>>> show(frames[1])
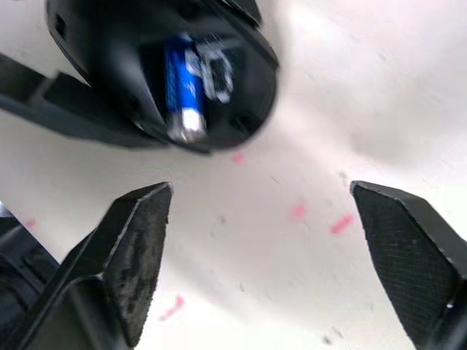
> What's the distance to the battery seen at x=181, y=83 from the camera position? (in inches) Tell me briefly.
Depth: 4.3 in.
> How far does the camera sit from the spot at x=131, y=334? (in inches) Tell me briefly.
Roughly 2.6 in.
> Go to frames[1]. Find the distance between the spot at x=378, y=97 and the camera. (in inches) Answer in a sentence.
I'd say 4.3 in.
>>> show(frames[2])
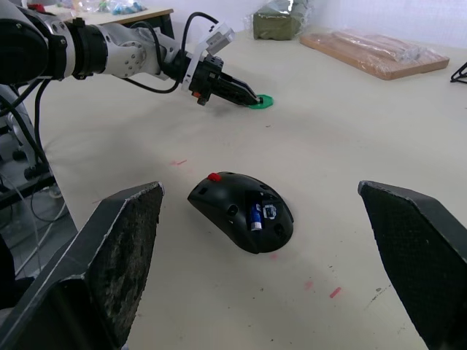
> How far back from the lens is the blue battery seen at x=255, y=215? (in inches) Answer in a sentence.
It's about 9.5 in away.
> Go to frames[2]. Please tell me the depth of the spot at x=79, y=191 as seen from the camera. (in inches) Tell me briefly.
Estimated at 12.7 in.
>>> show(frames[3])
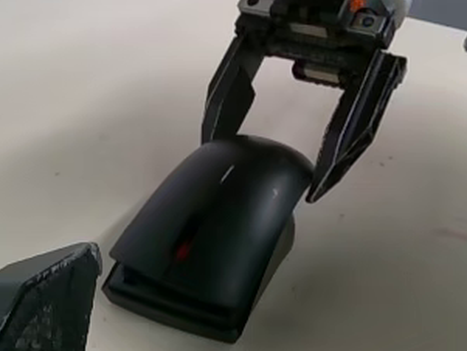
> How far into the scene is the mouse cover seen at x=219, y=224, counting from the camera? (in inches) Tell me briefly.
9.2 in from the camera.
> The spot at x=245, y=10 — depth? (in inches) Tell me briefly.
Somewhere near 12.2 in.
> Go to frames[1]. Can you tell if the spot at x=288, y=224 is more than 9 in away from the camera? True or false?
false
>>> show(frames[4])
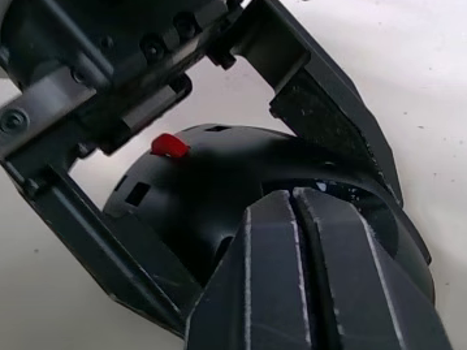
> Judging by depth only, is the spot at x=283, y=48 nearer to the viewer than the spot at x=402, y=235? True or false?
false
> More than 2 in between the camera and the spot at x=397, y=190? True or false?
true
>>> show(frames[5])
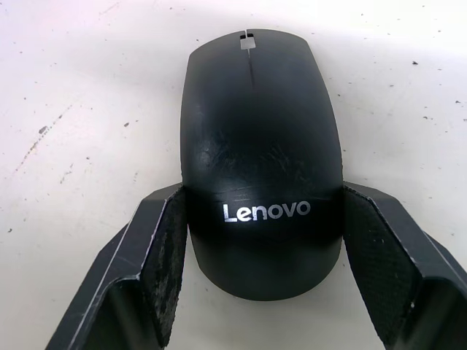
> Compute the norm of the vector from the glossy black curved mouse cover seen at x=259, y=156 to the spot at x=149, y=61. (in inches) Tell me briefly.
Roughly 3.6 in.
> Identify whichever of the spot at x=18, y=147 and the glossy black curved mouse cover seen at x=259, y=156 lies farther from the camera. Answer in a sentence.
The spot at x=18, y=147 sits farther back.
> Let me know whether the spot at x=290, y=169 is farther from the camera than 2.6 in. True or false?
true
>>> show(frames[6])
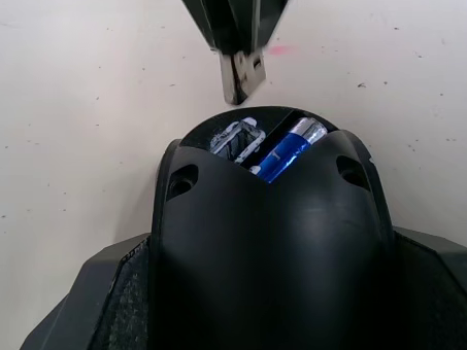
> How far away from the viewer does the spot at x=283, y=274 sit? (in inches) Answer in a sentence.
It's about 3.1 in away.
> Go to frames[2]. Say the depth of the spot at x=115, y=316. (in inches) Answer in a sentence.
I'd estimate 2.5 in.
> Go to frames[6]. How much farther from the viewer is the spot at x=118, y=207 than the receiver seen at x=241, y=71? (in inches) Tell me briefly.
Approximately 0.8 in.
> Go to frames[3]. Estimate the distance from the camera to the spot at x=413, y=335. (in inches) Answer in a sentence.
It's about 9.1 in away.
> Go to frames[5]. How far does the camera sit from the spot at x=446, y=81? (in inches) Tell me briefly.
Depth: 5.0 in.
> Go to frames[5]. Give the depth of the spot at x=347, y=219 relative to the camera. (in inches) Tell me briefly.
3.4 in or so.
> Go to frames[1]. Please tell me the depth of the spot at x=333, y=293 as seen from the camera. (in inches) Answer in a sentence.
It's 5.0 in away.
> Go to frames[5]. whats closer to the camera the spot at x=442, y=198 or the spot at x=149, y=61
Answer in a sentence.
The spot at x=442, y=198 is nearer.
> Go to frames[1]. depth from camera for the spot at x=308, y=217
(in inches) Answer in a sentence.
I'd say 5.0 in.
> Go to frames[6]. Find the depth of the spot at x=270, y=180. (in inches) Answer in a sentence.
I'd estimate 3.7 in.
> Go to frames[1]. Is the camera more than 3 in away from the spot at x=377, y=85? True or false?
true
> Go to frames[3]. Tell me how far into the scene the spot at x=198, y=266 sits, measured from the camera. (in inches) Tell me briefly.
Roughly 8.7 in from the viewpoint.
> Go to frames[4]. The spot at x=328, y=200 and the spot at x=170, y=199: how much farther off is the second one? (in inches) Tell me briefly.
2.2 in.
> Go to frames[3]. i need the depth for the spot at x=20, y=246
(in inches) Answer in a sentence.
I'd estimate 10.0 in.
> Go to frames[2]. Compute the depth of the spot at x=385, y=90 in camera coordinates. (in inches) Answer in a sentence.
It's 18.6 in away.
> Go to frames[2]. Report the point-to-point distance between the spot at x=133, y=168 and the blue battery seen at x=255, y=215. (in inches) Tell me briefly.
About 7.1 in.
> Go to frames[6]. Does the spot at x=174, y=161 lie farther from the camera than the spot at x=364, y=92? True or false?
false
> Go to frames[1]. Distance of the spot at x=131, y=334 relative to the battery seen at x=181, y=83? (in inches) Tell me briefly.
Somewhere around 3.3 in.
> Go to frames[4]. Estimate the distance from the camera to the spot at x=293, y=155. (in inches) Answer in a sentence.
Its depth is about 5.9 in.
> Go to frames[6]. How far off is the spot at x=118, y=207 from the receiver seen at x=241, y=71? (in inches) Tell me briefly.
Around 2.1 in.
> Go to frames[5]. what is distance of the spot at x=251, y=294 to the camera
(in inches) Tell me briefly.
3.4 in, roughly.
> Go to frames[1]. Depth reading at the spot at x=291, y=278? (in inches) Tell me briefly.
5.3 in or so.
